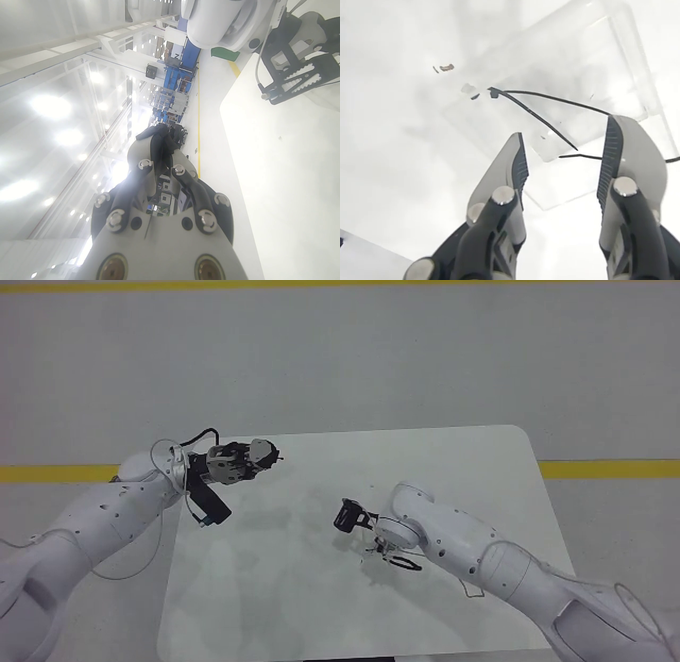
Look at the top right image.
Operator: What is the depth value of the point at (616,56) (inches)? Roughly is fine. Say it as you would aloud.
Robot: five inches
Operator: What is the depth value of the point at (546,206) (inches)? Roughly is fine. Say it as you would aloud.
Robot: nine inches
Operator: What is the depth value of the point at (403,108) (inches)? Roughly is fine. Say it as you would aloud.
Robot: seven inches
